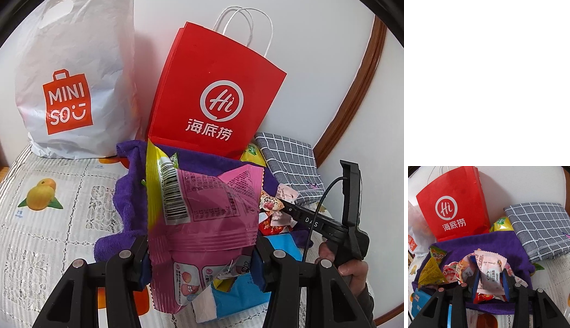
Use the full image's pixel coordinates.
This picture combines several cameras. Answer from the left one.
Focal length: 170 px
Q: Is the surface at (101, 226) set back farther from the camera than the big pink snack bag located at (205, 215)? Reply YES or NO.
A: YES
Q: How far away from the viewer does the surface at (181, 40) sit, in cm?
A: Approx. 20.8 centimeters
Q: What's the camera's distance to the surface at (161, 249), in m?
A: Approx. 0.077 meters
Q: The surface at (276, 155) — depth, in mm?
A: Approx. 460 millimeters
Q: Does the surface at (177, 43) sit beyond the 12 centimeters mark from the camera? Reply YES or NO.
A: YES
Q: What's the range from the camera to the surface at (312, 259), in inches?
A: Approx. 10.0 inches
